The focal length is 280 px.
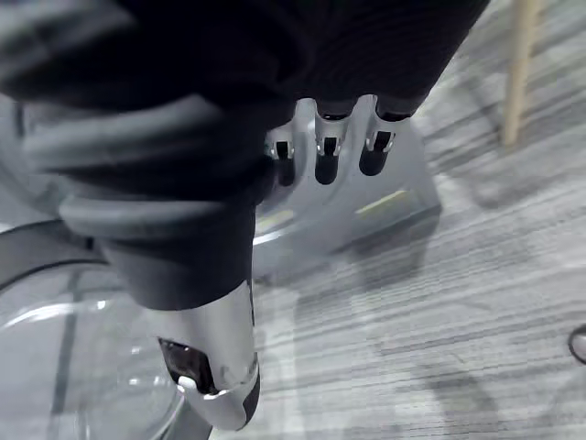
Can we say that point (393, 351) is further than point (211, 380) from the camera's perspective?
Yes

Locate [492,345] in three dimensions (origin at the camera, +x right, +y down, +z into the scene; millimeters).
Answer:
(377, 211, 504)

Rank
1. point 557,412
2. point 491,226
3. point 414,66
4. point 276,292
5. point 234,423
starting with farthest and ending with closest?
point 276,292 > point 491,226 > point 557,412 > point 234,423 > point 414,66

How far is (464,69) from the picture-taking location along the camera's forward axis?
664mm

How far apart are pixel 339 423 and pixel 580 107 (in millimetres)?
813

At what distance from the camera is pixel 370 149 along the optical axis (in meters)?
0.16

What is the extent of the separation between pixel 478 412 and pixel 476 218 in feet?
1.20

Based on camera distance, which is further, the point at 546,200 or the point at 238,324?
the point at 546,200

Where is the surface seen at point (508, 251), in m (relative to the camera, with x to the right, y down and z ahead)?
(0.426, 0.041, 0.529)

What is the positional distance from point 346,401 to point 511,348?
0.34 metres

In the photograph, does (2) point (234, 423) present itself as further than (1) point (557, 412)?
No

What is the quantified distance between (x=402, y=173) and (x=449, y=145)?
276 millimetres

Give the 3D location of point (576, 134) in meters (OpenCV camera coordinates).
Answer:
(0.551, -0.182, 0.513)

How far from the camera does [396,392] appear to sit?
1.867 ft

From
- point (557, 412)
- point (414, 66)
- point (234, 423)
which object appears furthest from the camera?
point (557, 412)

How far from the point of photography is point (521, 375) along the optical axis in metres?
0.47

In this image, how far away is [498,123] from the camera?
0.59 meters

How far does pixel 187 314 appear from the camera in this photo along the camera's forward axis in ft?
0.22

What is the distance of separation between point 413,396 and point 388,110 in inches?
24.61

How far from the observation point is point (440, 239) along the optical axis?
0.60 meters

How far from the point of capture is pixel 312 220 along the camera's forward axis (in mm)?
539

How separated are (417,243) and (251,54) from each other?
66.3cm

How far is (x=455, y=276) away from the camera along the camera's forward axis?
0.57m
